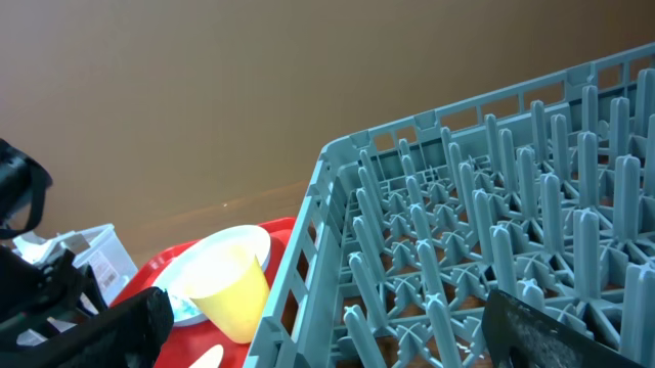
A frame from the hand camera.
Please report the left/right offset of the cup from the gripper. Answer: 7.8 cm left
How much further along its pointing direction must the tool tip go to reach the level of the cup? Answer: 16.4 cm
